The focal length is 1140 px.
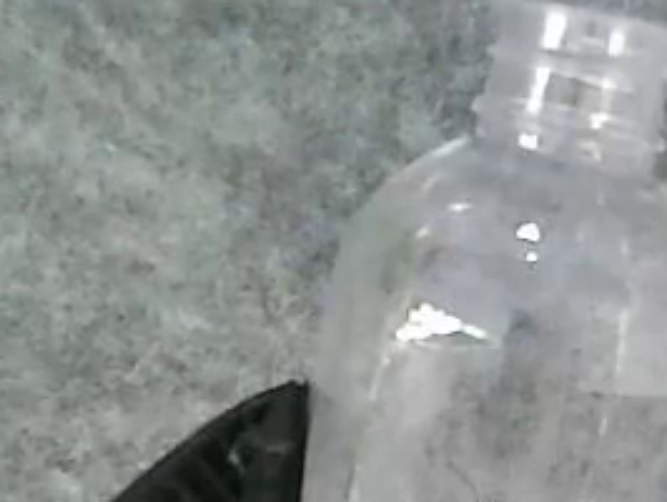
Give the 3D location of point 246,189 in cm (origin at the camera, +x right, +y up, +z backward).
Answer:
(-1.0, 0.7, -13.7)

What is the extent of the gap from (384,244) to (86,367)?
3.9cm

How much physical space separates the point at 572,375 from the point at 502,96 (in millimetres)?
34

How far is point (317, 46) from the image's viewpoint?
13.3 cm

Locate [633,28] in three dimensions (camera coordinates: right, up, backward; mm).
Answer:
(35, 26, -132)

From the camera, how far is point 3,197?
0.446ft

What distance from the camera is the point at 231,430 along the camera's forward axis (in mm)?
122

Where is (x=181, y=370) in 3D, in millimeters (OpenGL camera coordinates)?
(-18, -15, -142)

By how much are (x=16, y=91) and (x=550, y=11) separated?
62mm

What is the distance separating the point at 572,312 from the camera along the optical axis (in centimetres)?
13.0

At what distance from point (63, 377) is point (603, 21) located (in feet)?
0.25

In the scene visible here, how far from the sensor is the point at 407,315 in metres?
0.13

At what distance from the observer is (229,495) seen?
0.11 meters

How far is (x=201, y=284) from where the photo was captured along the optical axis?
139 millimetres

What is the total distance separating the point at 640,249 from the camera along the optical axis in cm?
13.1

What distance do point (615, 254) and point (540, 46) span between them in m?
0.03

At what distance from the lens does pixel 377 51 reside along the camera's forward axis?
0.13 metres

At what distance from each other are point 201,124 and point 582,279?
0.157ft
